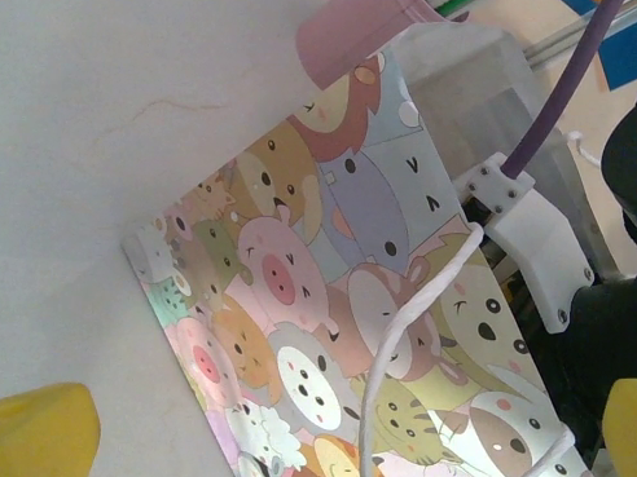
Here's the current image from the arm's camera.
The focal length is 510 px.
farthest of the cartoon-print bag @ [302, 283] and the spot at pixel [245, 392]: The spot at pixel [245, 392]
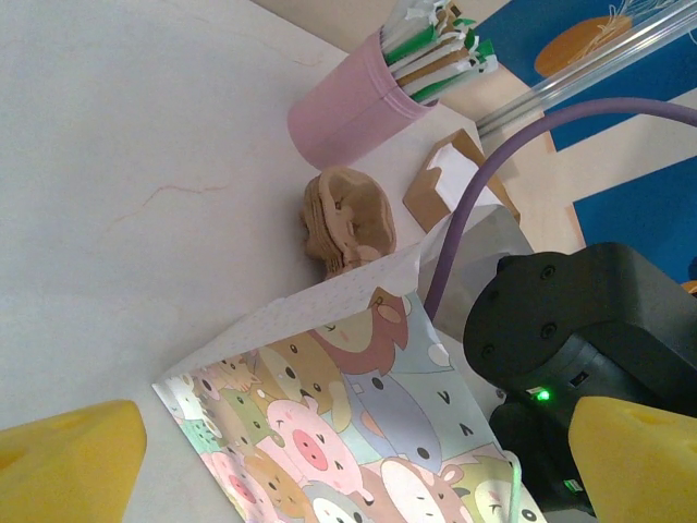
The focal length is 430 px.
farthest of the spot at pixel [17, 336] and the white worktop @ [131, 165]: The white worktop @ [131, 165]
